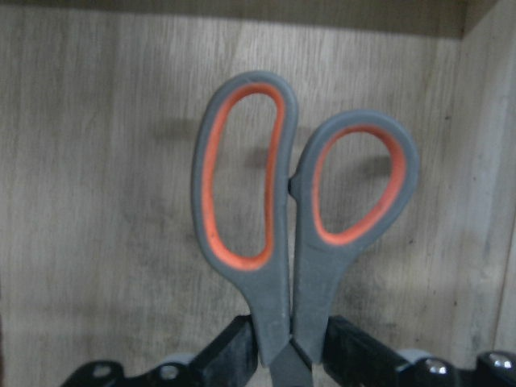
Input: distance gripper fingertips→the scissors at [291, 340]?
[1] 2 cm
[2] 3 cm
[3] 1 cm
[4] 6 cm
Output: 2
